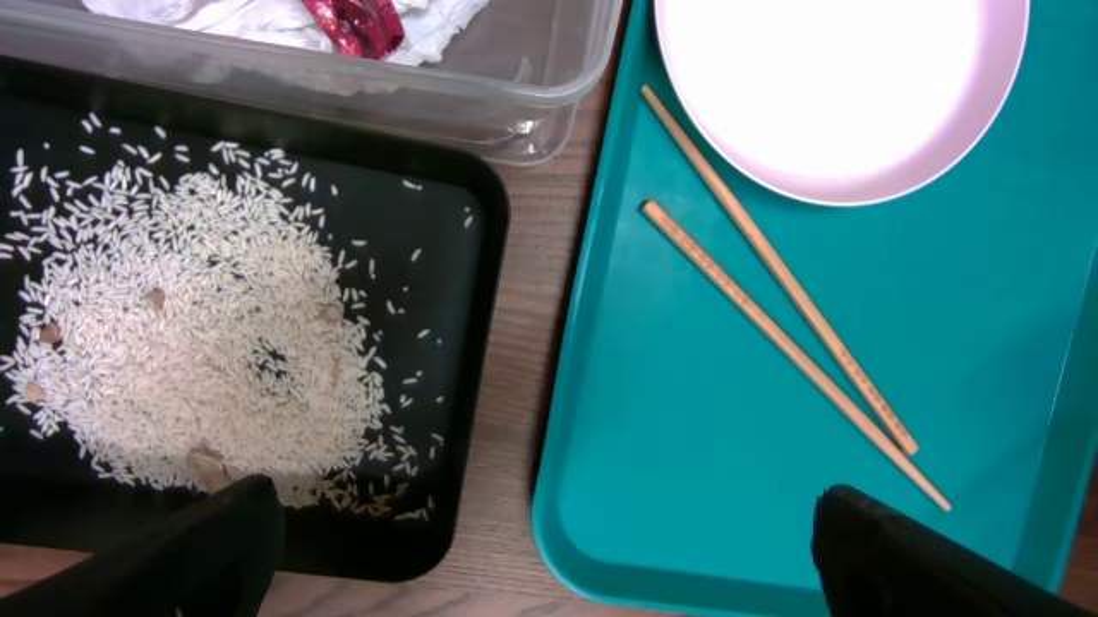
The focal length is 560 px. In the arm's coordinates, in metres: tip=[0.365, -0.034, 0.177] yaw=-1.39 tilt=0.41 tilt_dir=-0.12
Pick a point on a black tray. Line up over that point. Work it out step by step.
Black tray: at (66, 511)
Going straight down, the gripper lands at: (500, 352)
Offset right in the image ≈ -0.195 m
Offset up in the image ≈ -0.070 m
Image right, in the arm's axes = (cos(yaw), sin(yaw)) = (cos(-1.39), sin(-1.39)) = (0.180, -0.984)
Image up, in the arm's axes = (-sin(yaw), cos(yaw)) = (0.984, 0.180)
Move = offset right × image right + offset up × image up = -0.195 × (0.180, -0.984) + (-0.070) × (0.984, 0.180) = (-0.104, 0.179) m
Goal = tip + move = (0.365, -0.034) + (-0.104, 0.179) = (0.261, 0.145) m
Length of the move = √((-0.104)² + 0.179²) = 0.207 m
Lined up already (within 0.02 m)? 0.207 ≥ 0.02, so no
